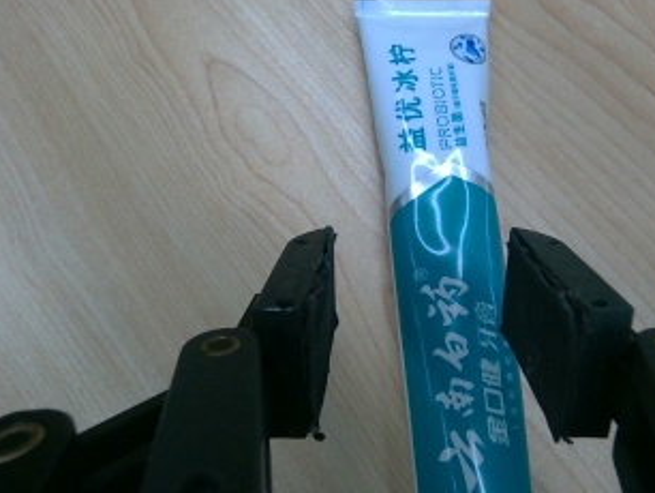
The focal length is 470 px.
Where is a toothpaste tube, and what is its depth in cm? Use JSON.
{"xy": [422, 35], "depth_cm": 14.9}
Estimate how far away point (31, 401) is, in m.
0.138
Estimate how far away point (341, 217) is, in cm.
15.2
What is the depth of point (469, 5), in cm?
15.6
